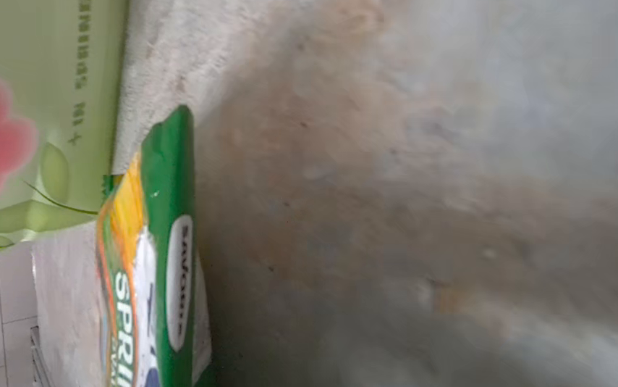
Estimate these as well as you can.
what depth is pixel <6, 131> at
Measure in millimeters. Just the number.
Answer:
183
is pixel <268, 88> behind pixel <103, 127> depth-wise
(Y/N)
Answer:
N.
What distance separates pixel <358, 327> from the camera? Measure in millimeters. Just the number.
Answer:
125
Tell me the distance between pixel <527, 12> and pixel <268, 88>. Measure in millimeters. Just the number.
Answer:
70
